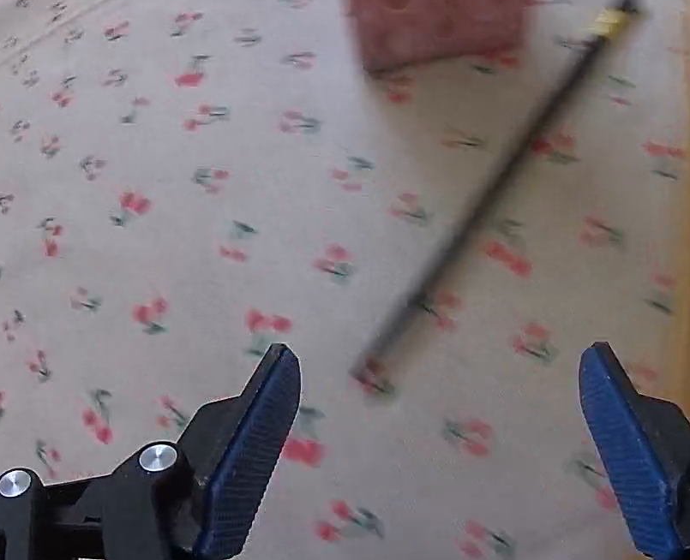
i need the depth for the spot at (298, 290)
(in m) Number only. 0.170
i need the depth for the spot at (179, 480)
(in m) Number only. 0.076
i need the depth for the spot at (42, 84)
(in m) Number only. 0.230
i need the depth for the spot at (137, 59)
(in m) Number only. 0.221
